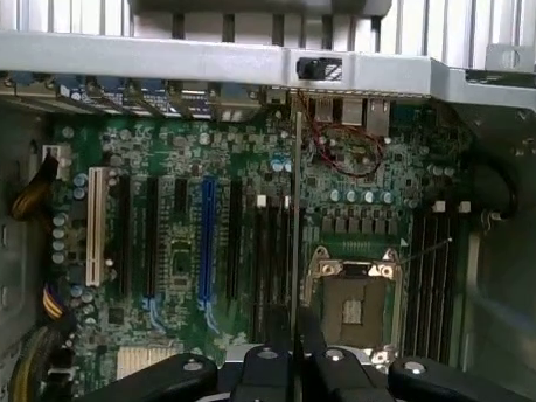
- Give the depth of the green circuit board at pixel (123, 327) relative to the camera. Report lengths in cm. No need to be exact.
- The distance from the camera to the green circuit board at pixel (123, 327) is 35cm.
